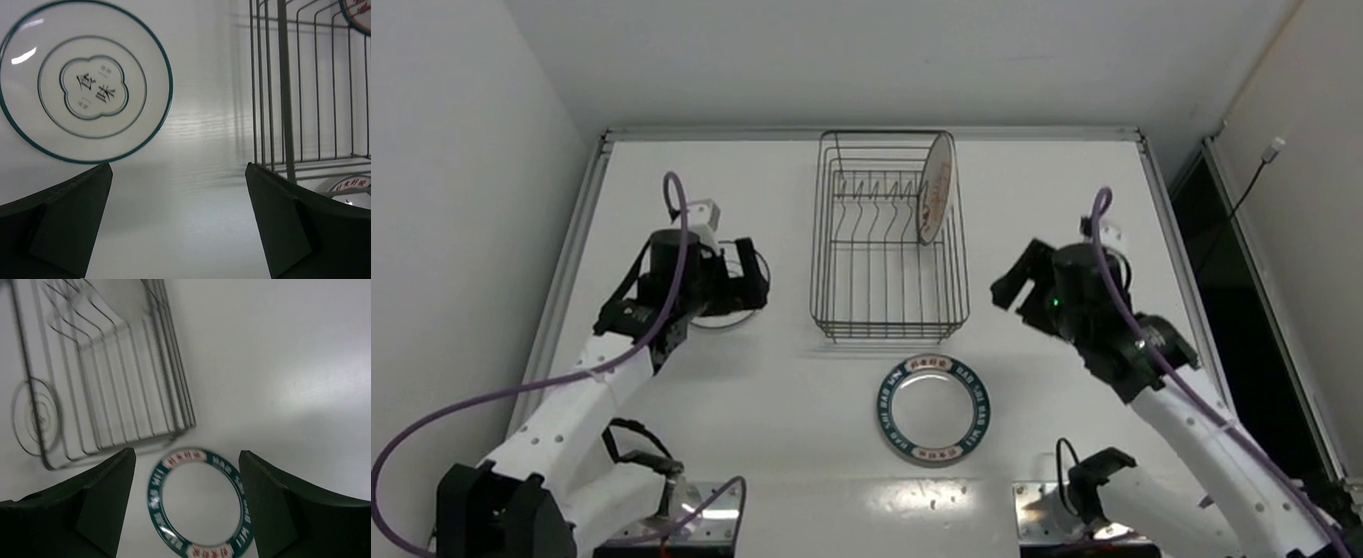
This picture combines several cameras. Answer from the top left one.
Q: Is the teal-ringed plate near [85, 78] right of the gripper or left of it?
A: left
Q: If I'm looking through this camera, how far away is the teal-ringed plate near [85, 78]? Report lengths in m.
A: 0.259 m
